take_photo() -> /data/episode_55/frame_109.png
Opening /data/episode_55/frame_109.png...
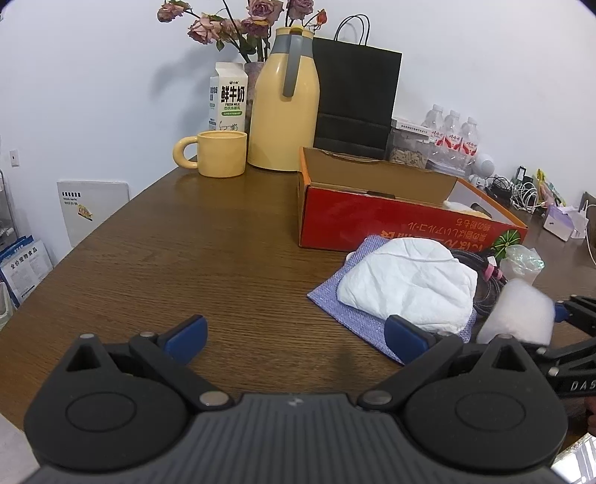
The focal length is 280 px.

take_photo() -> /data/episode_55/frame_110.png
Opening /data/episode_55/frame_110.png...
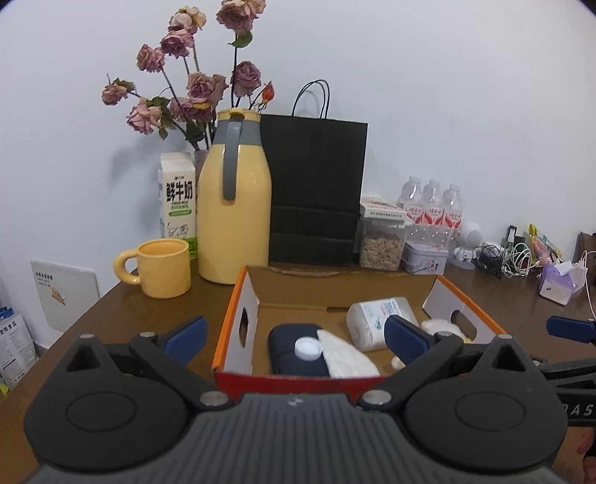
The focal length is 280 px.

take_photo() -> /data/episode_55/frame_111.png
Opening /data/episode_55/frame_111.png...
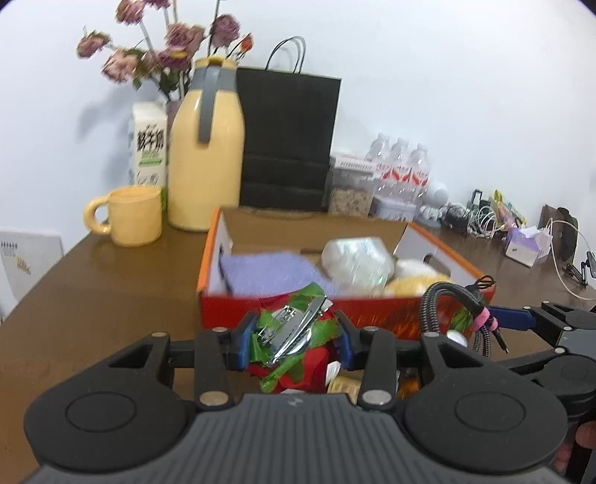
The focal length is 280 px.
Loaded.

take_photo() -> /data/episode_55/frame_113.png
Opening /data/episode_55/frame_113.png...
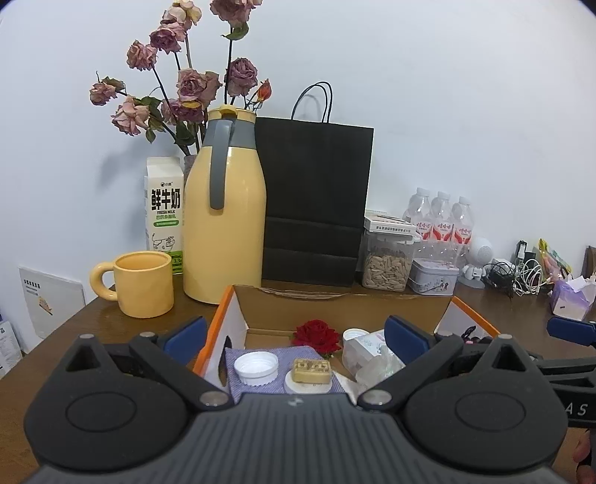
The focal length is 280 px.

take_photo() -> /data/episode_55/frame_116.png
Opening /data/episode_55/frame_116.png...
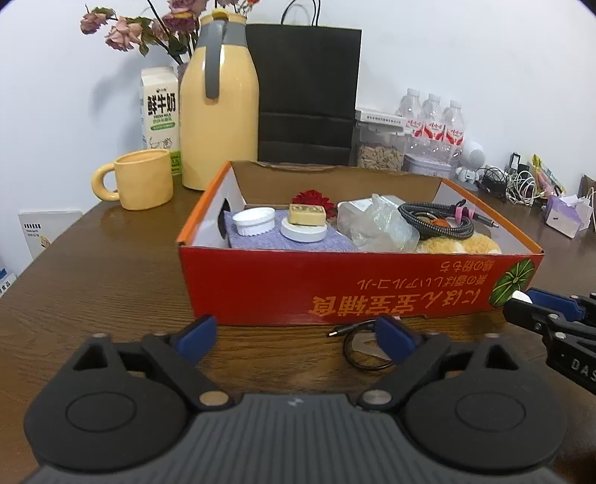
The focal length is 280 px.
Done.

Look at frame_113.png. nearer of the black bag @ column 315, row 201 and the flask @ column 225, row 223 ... the flask
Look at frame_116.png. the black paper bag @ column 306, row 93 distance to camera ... 49.7 cm
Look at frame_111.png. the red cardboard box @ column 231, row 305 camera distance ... 20.3 cm
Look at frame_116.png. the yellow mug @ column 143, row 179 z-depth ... 35.6 cm
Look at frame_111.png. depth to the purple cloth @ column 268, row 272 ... 30.4 cm
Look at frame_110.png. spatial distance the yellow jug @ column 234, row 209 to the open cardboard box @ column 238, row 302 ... 19.0 cm
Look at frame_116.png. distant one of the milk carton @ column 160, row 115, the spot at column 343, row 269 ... the milk carton @ column 160, row 115
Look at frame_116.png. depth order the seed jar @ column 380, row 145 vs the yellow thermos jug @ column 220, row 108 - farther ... the seed jar
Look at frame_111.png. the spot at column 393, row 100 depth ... 65.2 cm
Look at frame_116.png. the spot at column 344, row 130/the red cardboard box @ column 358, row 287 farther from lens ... the spot at column 344, row 130
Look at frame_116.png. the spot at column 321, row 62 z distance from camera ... 46.2 cm
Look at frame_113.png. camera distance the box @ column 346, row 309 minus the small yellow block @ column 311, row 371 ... 15.1 cm
